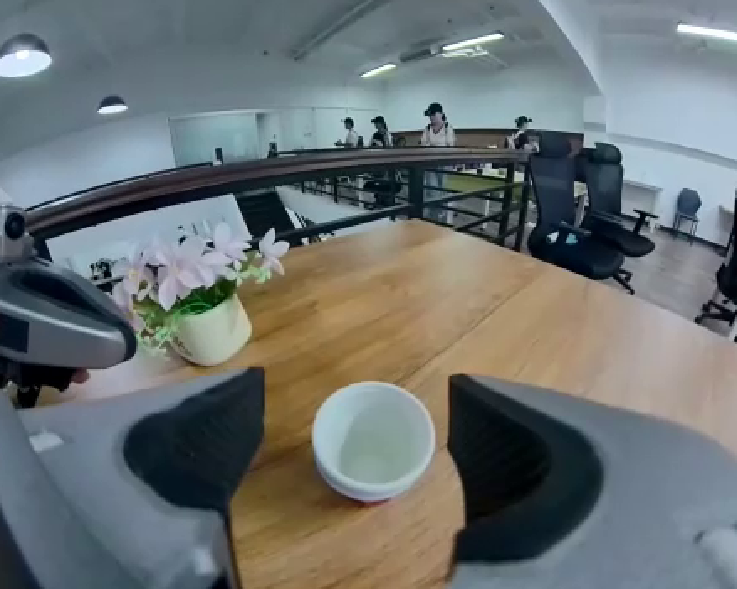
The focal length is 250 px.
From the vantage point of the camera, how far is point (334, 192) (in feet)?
12.573

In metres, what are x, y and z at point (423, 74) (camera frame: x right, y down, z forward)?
(1.449, -5.214, 4.672)

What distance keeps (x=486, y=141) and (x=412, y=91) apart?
240.0 centimetres

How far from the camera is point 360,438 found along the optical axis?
18.7cm

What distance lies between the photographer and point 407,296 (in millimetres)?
464

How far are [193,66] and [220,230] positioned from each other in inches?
229.78

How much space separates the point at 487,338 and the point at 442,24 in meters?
5.425

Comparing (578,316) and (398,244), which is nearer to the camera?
(578,316)

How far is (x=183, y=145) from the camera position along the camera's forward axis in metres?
3.750

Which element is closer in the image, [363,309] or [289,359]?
[289,359]

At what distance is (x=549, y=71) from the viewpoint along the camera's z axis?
3.008 metres

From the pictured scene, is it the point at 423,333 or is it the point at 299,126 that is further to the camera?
the point at 299,126

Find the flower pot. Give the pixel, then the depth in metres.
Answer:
(205, 326), 0.285 metres

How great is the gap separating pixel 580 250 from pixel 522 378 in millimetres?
1620

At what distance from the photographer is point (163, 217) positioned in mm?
3112

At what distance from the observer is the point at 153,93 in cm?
282.6

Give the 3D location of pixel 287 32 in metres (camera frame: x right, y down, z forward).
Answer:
(-1.450, -4.764, 3.018)

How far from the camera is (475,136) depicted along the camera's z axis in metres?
4.630

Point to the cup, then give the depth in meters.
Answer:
(376, 442), 0.184 meters
